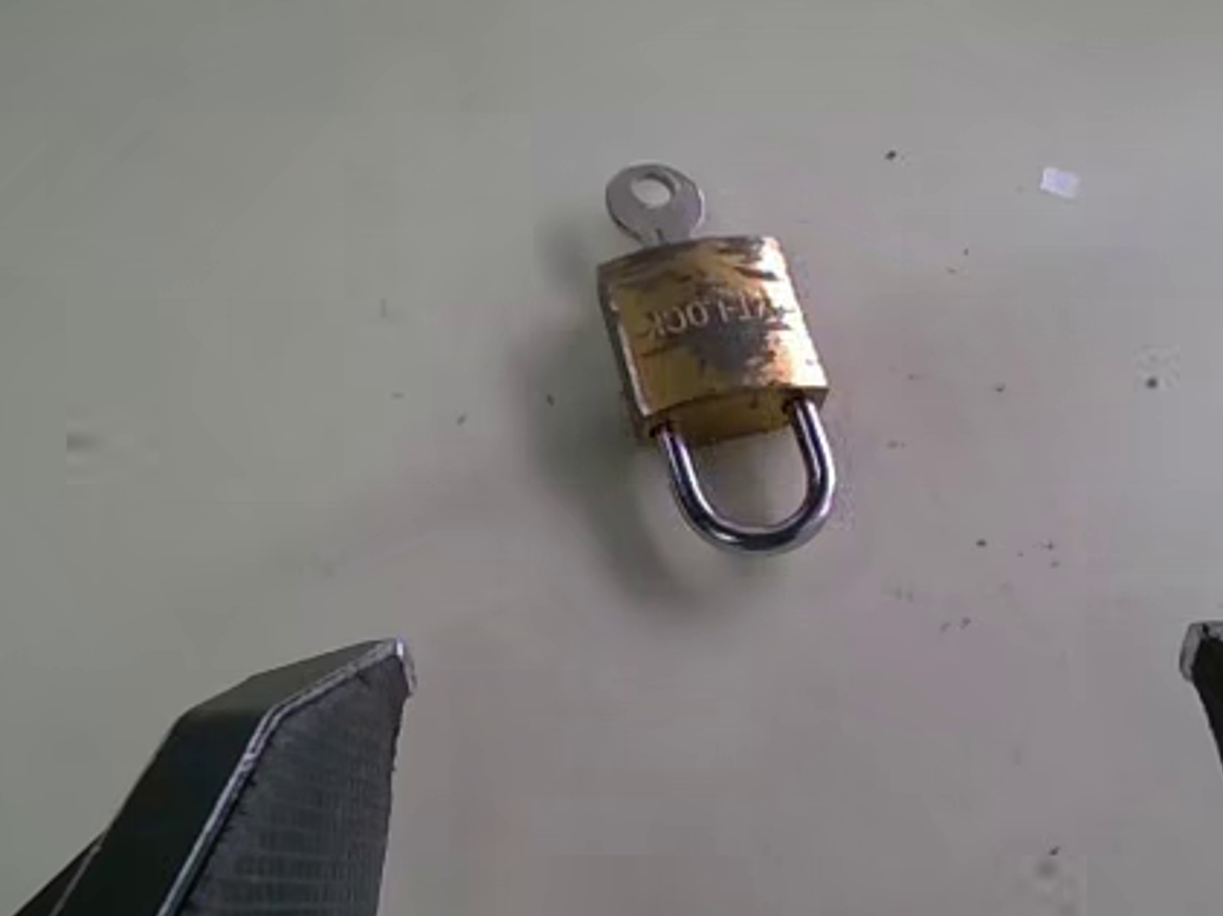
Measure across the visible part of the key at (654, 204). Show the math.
Actual span ≈ 1.3 cm
Opposite edges: (607, 204), (702, 204)
Span in pixels = 702 - 607 = 95 px
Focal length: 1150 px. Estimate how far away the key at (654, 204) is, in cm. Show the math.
Depth = focal length * actual span / span in pixels = 1150 * 1.3 / 95 = 15.7 cm
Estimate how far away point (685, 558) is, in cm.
14.3
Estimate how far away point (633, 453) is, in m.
0.147
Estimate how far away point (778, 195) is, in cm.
16.4
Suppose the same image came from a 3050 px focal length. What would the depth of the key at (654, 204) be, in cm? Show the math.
Depth = focal length * actual span / span in pixels = 3050 * 1.3 / 95 = 41.7 cm
